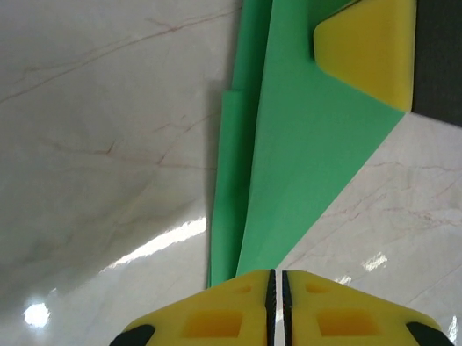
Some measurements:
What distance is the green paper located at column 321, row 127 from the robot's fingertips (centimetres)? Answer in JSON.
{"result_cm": 6.6}
